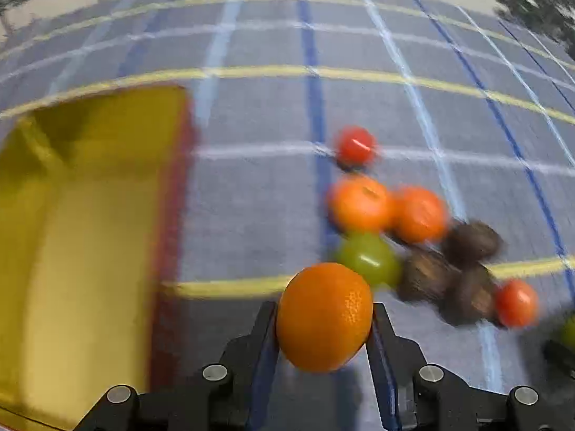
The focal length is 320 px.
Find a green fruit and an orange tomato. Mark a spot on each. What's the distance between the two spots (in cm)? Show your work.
Green fruit: pixel (367, 254), depth ≈ 17.2 cm
Orange tomato: pixel (420, 212), depth ≈ 19.6 cm
Gap across the image ≈ 4.5 cm
Depth gap = 19.6 − 17.2 = 2.4 cm
Distance = √(gap across the image² + depth gap²) = √(4.5² + 2.4²) = 5.1 cm
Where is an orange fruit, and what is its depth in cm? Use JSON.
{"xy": [324, 316], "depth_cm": 9.8}
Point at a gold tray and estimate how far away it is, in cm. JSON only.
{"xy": [52, 302], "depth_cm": 16.0}
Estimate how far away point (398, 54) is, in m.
0.338
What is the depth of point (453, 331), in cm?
18.9
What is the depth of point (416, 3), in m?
0.449
